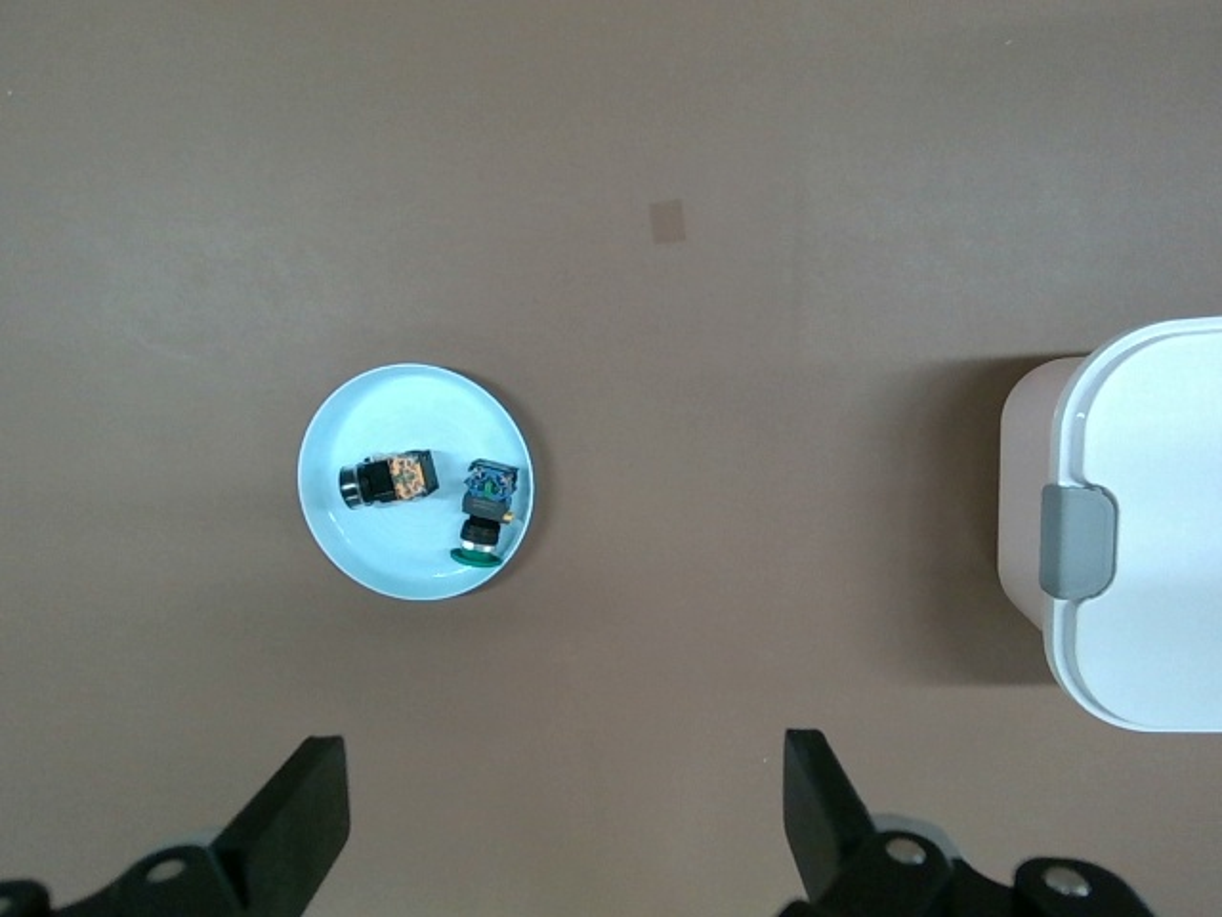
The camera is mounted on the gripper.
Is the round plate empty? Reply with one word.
No
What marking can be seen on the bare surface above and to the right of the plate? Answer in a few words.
A small, slightly darker brown square
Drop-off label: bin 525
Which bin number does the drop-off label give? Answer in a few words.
Bin 525
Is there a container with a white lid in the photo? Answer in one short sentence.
Yes, there is a container with a white lid on the right.
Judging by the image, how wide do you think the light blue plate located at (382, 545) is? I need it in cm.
18.7
